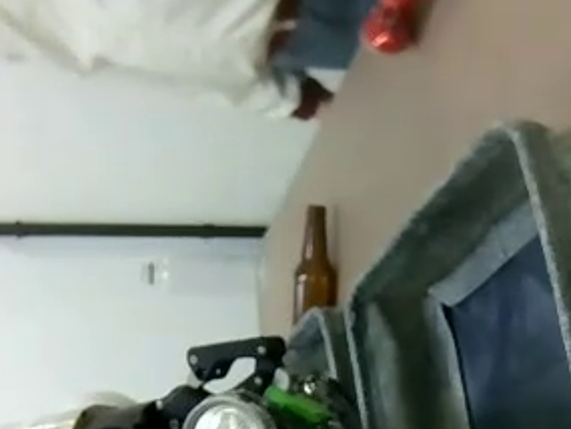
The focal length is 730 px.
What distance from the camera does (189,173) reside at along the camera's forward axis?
6.181 feet

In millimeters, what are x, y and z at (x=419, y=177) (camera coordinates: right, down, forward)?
(128, -36, 689)

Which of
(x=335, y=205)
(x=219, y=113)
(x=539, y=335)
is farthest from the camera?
(x=219, y=113)

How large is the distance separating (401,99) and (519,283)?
30.0 centimetres

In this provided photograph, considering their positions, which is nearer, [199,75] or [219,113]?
[199,75]

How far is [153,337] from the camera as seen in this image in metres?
1.771

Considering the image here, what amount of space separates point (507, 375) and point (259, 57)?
23.94 inches

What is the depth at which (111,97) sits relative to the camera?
1.659 m

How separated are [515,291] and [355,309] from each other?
0.152 m

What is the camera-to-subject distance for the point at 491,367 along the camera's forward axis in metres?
0.530

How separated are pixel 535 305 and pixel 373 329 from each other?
0.165m

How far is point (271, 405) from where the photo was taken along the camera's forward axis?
1.380 feet

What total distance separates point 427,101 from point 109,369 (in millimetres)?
1259

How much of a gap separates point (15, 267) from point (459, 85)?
148.1 cm

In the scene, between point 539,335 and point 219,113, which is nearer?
point 539,335

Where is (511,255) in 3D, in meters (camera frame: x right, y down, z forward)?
(0.161, 0.027, 0.503)

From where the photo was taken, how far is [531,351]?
18.68 inches

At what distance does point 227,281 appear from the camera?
1912 millimetres

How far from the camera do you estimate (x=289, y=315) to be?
116.2cm

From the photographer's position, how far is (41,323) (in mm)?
1727

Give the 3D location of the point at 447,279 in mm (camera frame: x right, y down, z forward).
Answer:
(133, 52, 585)

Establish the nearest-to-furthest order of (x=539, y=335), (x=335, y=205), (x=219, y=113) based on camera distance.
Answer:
(x=539, y=335), (x=335, y=205), (x=219, y=113)
